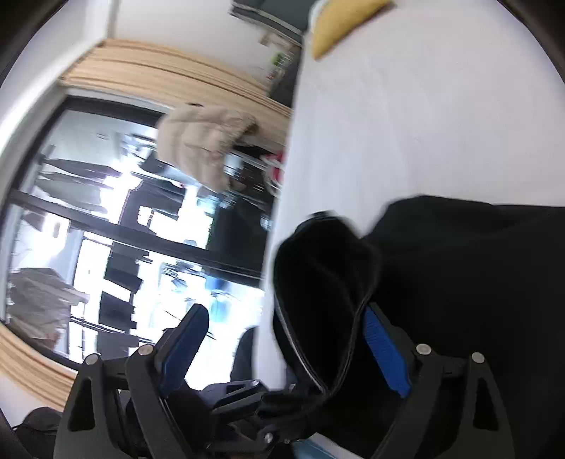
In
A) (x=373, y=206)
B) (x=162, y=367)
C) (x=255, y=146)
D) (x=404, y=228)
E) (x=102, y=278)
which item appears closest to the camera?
(x=162, y=367)

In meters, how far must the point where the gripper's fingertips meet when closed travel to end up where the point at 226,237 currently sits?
1.517

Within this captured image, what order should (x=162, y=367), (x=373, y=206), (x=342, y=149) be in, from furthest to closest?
(x=342, y=149) → (x=373, y=206) → (x=162, y=367)

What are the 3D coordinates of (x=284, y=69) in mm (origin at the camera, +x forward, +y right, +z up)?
(1320, 6, 1365)

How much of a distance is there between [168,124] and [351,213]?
1288mm

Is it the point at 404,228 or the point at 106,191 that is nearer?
the point at 404,228

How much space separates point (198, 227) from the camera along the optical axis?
2.742 m

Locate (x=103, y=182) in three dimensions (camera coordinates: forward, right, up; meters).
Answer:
(1.756, -2.030, 0.678)

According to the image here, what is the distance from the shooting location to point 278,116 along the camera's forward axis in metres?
1.567

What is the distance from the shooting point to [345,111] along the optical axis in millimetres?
373

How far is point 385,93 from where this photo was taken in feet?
0.920

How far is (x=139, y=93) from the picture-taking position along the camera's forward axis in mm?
1020

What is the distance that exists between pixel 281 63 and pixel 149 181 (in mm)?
1969

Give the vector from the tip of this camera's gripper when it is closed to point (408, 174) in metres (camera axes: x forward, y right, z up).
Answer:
(0.089, 0.145, 0.117)

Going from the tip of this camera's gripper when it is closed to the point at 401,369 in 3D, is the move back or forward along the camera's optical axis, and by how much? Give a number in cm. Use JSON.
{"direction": "back", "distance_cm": 6.6}

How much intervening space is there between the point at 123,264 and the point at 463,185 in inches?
117.62

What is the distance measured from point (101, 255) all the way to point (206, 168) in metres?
2.190

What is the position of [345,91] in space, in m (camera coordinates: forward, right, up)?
(0.396, 0.141, 0.344)

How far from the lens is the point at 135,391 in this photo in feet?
0.149

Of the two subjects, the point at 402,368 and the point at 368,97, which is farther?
the point at 368,97

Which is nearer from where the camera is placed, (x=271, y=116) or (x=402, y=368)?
(x=402, y=368)

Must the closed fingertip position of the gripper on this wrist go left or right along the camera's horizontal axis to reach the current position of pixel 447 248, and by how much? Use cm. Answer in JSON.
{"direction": "right", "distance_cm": 13.0}

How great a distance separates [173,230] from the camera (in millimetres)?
2615

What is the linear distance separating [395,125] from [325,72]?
47.8 centimetres

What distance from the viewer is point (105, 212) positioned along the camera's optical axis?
1837 mm

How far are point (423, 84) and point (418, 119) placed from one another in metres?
0.080

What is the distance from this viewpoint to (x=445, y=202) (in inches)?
6.01
